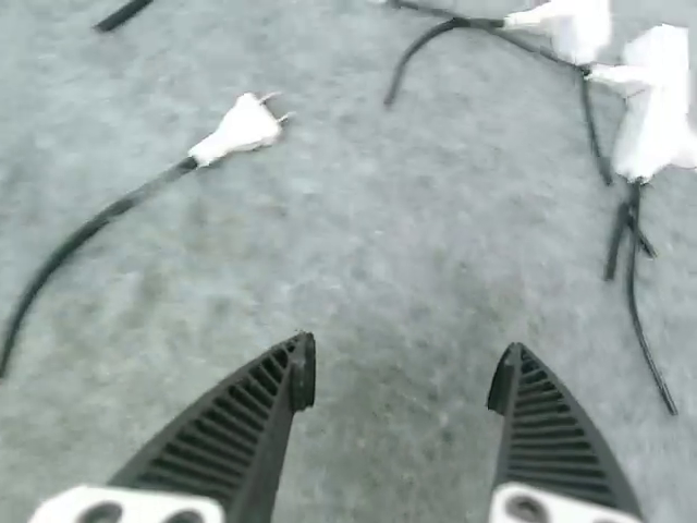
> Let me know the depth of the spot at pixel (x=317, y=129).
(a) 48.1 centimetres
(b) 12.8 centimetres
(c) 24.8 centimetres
(c) 24.8 centimetres
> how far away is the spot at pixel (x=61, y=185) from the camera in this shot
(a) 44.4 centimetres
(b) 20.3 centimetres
(b) 20.3 centimetres
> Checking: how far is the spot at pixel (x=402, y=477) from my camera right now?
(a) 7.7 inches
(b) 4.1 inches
(a) 7.7 inches
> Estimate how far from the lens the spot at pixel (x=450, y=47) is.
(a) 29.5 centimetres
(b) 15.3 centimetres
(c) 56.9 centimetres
(a) 29.5 centimetres
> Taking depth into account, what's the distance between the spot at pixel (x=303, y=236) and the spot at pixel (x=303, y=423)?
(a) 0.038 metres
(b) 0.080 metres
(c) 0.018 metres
(b) 0.080 metres
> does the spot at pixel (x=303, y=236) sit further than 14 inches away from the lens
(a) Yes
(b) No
(b) No
